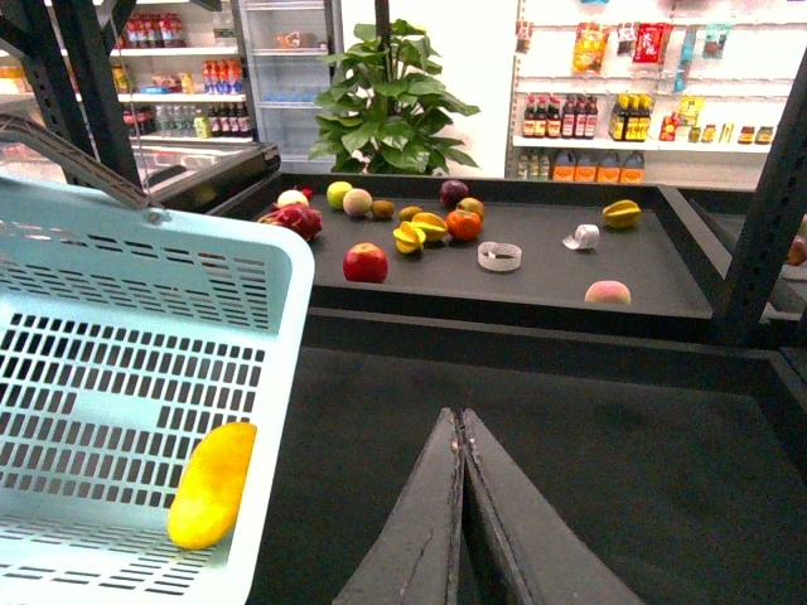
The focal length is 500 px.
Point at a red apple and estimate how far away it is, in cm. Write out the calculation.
Location: (366, 264)
Endpoints: (343, 262), (387, 262)
Size in the image = 387 − 343 = 44 px
Real size ≈ 9.3 cm
Distance = focal length × real size / size in the image = 500 × 9.3 / 44 = 105.7 cm
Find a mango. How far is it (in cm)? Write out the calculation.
Location: (203, 513)
Endpoints: (194, 549), (225, 425)
Size in the image = √((225 − 194)² + (549 − 425)²) = 128 px
Real size ≈ 10.7 cm
Distance = focal length × real size / size in the image = 500 × 10.7 / 128 = 41.8 cm
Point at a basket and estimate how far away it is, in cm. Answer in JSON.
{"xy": [153, 322], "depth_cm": 53.3}
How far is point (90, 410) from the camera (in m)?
0.499
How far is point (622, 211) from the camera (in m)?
1.303
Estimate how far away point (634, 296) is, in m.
1.025
